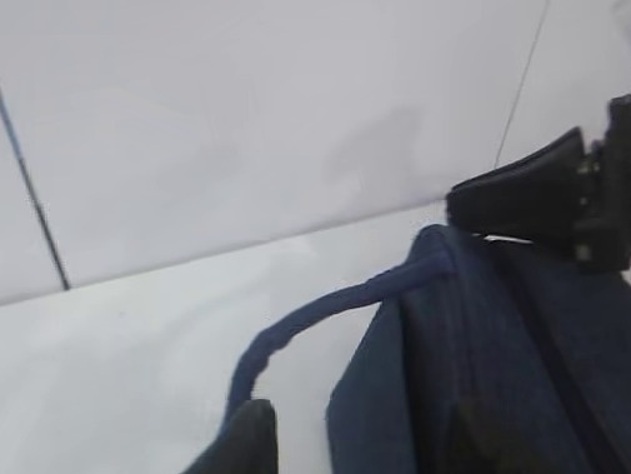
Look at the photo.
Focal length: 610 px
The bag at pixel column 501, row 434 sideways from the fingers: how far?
right: 23 millimeters
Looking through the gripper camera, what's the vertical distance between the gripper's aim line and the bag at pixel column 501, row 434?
up: 13 millimeters
